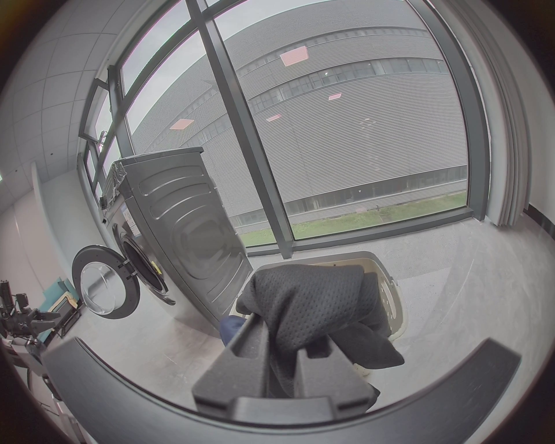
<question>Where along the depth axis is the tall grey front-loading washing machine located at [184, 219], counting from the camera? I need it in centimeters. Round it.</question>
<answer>The tall grey front-loading washing machine located at [184, 219] sits about 49 cm away.</answer>
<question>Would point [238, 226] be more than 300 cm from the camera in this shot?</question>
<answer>No.</answer>
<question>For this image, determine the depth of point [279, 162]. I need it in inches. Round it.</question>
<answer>37 in from the camera.</answer>
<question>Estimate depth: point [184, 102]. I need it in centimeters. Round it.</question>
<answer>It's about 82 cm away.</answer>
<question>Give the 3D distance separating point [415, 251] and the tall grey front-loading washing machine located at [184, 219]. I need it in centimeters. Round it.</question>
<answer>Just about 117 cm.</answer>
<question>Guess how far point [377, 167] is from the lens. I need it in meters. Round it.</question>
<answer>Somewhere near 0.79 m.</answer>
